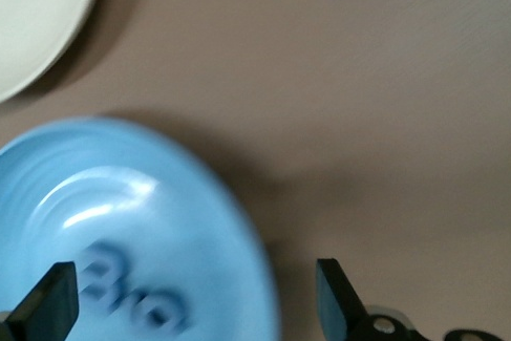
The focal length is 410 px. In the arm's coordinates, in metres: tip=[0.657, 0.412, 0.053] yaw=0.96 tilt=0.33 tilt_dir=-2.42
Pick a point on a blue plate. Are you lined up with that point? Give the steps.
Blue plate: pixel (100, 194)
Where the gripper would land: (229, 233)
Gap right in the image ≈ -0.079 m
Gap up in the image ≈ 0.014 m
Image right, in the arm's axes = (cos(yaw), sin(yaw)) = (cos(0.96), sin(0.96)) = (0.574, 0.819)
Image up, in the arm's axes = (-sin(yaw), cos(yaw)) = (-0.819, 0.574)
Move = gap right × image right + gap up × image up = -0.079 × (0.574, 0.819) + 0.014 × (-0.819, 0.574) = (-0.057, -0.057) m
Goal = tip + move = (0.657, 0.412) + (-0.057, -0.057) = (0.600, 0.355) m
Distance to move = √((-0.057)² + (-0.057)²) = 0.081 m
Lined up (within 0.02 m)? 0.081 ≥ 0.02, so no
